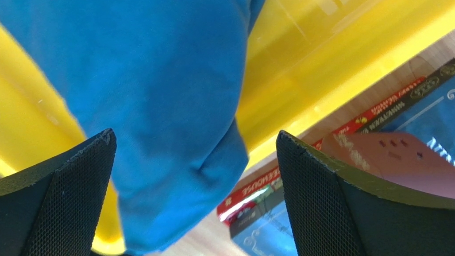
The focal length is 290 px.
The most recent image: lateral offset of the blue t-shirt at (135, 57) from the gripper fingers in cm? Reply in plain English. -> With respect to the gripper tips, the lateral displacement of the blue t-shirt at (135, 57) is 3.6 cm left.
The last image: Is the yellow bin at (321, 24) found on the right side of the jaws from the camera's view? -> Yes
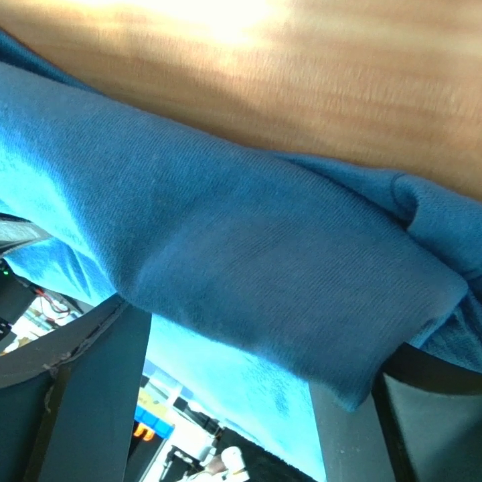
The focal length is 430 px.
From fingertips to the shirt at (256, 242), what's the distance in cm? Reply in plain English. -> Straight-line range from the fingertips to the shirt at (256, 242): 5.4 cm.
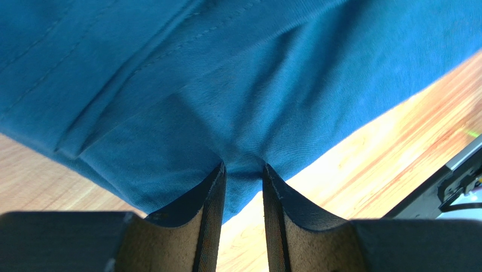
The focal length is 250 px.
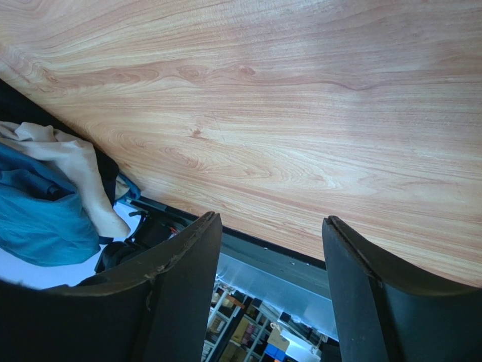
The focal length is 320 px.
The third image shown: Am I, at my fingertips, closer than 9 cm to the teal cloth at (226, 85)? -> Yes
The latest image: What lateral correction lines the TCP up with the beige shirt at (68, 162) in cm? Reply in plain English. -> Compared with the fingertips, the beige shirt at (68, 162) sits off to the side by 28.0 cm left.
